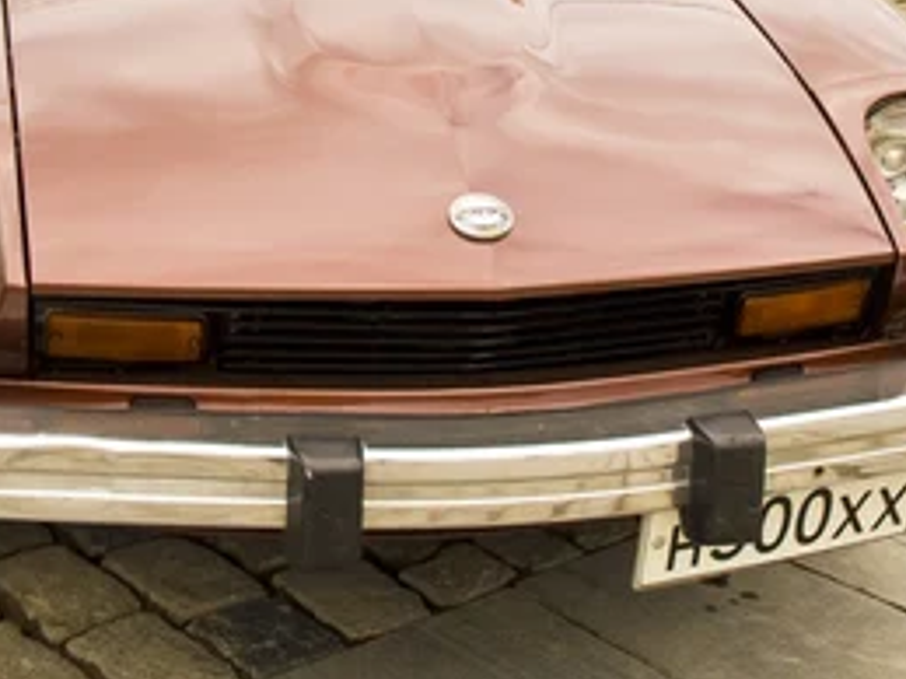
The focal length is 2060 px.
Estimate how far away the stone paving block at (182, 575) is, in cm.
358.6
